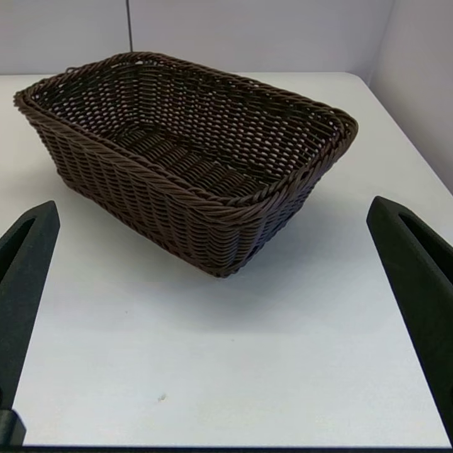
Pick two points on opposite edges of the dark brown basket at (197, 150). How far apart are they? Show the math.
Actual span ≈ 21.1 cm
Opposite edges: (120, 219), (213, 70)
Apparent span = √((213 - 120)² + (219 - 70)²) = 176 px
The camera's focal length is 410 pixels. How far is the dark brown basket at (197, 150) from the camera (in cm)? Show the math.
Depth = focal length × actual span / apparent span = 410 × 21.1 / 176 = 49.2 cm
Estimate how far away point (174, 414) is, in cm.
29.8
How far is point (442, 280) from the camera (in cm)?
9.0
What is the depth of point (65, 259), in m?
0.420
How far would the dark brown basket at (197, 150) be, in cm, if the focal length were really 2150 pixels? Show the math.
Depth = focal length × actual span / apparent span = 2150 × 21.1 / 176 = 257.8 cm
